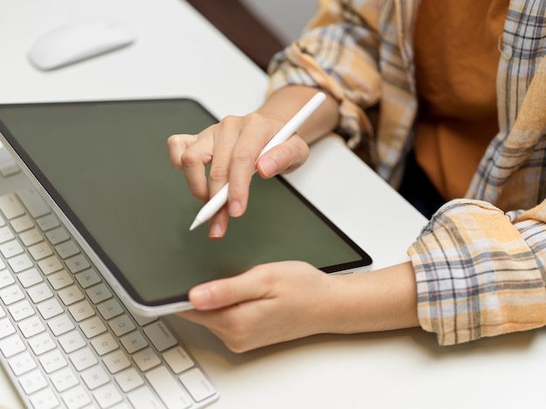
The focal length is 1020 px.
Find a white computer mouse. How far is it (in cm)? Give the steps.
Pixel: (78, 43)
Edge pixels: (29, 56), (128, 30)
Span in the image = sqrt((128 - 29)^2 + (56 - 30)^2) = 102 px
Real span ≈ 10.5 cm
Depth = focal length * real span / span in the image = 1020 * 10.5 / 102 = 105.0 cm
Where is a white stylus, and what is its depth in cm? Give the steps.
Pixel: (269, 145)
Edge pixels: (189, 228), (324, 94)
Span in the image = sqrt((324 - 189)^2 + (228 - 94)^2) = 190 px
Real span ≈ 15.3 cm
Depth = focal length * real span / span in the image = 1020 * 15.3 / 190 = 82.1 cm
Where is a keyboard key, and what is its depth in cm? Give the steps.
Pixel: (197, 385)
Edge pixels: (184, 372), (210, 396)
Span in the image = sqrt((210 - 184)^2 + (396 - 372)^2) = 35 px
Real span ≈ 2.5 cm
Depth = focal length * real span / span in the image = 1020 * 2.5 / 35 = 72.9 cm
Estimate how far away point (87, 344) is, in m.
0.74
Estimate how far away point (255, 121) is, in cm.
83.6
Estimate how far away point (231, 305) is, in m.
0.74
